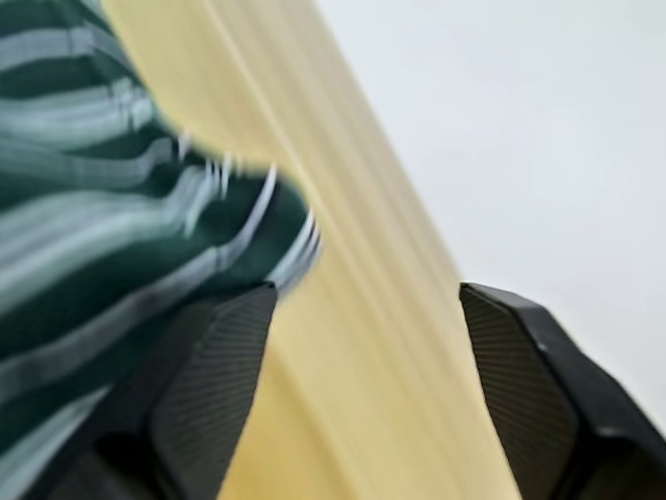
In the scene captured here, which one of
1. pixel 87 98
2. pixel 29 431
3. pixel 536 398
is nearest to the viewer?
pixel 536 398

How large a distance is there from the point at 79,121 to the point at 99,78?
26mm

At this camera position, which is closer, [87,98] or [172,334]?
[172,334]

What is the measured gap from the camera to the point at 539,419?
6.0 cm

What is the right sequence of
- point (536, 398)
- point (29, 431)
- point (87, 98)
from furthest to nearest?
point (87, 98)
point (29, 431)
point (536, 398)

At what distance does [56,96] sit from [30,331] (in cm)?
9.2

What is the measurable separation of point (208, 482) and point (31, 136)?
140 mm

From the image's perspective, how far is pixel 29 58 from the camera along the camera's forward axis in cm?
11.6

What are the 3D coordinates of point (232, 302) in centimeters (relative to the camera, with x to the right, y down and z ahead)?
(-2.4, 0.8, 7.3)

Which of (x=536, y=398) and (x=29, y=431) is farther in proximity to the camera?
(x=29, y=431)

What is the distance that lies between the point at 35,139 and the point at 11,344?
0.08 metres

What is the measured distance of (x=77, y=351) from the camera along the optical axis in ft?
0.34

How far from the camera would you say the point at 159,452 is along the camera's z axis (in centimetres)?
4.9

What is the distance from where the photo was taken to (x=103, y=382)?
0.10 metres

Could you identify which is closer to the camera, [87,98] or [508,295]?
[508,295]

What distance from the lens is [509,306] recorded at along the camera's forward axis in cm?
7.0

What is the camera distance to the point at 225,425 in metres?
0.07

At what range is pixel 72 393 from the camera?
10.0 centimetres

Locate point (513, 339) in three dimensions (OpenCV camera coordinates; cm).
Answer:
(3.7, 1.5, 6.7)

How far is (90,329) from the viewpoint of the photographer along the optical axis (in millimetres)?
105

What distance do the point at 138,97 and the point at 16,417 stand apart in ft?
0.46

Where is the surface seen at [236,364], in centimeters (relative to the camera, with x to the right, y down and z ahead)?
(-2.3, 2.2, 7.3)

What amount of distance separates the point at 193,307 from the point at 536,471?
0.253 ft
